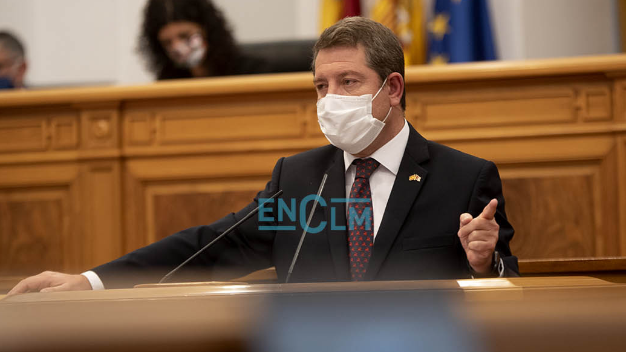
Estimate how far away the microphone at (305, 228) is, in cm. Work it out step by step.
Edge pixels: (327, 173), (285, 282)
True span across the line of sight ≈ 26.4 cm
Span in the image = √((327 − 285)² + (282 − 173)²) = 117 px
Focal length ≈ 1570 px
Distance = focal length × true span ÷ span in the image = 1570 × 26.4 ÷ 117 = 354.3 cm
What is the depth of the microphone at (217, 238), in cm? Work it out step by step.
Edge pixels: (157, 283), (281, 190)
True span across the line of sight ≈ 32.3 cm
Span in the image = √((281 − 157)² + (283 − 190)²) = 155 px
Distance = focal length × true span ÷ span in the image = 1570 × 32.3 ÷ 155 = 327.2 cm
